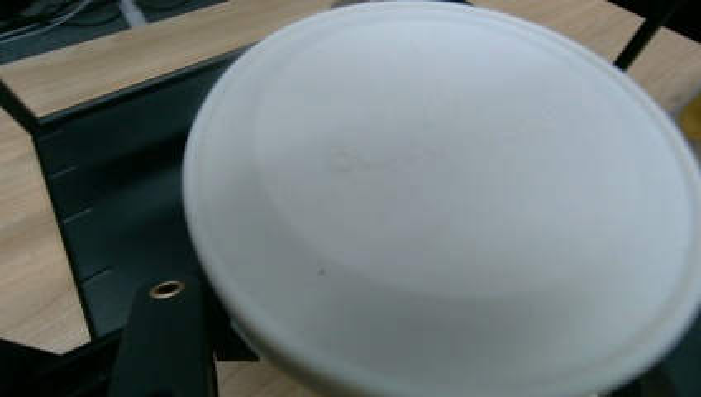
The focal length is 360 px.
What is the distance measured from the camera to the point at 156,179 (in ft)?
0.709

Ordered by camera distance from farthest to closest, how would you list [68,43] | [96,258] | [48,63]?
[68,43]
[48,63]
[96,258]

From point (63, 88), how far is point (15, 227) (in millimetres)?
128

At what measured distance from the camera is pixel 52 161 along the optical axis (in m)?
0.220

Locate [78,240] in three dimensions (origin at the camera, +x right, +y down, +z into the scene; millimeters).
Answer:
(-146, 22, 191)

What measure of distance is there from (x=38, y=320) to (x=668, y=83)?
474 mm

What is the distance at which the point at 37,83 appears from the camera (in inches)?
10.87

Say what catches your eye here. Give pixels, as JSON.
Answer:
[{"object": "white lid", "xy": [438, 199]}]

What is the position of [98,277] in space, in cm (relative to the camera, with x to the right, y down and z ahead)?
(-12.7, 3.9, 17.9)

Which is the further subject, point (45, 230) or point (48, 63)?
point (48, 63)

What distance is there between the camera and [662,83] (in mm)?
308

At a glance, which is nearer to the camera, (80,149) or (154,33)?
(80,149)

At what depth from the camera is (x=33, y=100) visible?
0.871 feet

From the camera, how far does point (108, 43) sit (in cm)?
31.0

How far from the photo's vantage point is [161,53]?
0.305 metres

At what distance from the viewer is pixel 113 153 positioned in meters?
0.225

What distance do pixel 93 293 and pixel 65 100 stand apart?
17.6 centimetres

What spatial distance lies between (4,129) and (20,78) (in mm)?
60
